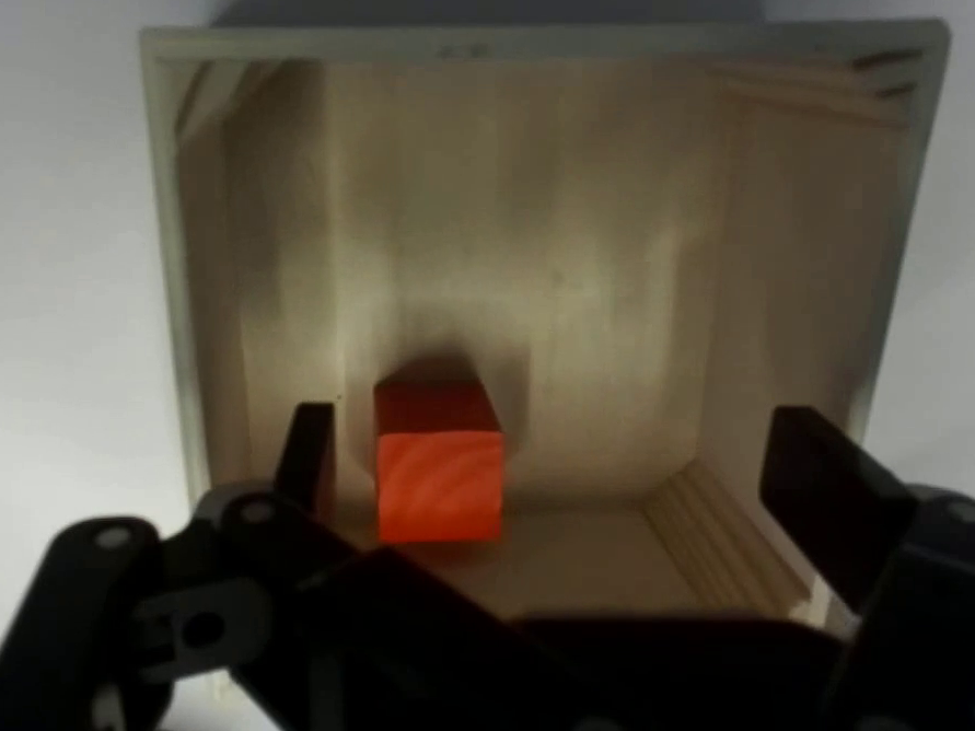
How about the orange block at x=440, y=448, does it exceed 1.3 centimeters across? Yes
Compute the depth of the wooden box at x=581, y=210 in camera coordinates. (in centimetres) About 20.0 centimeters
What's the camera's distance to the orange block at x=440, y=448? (in centimetres) About 18.7 centimeters
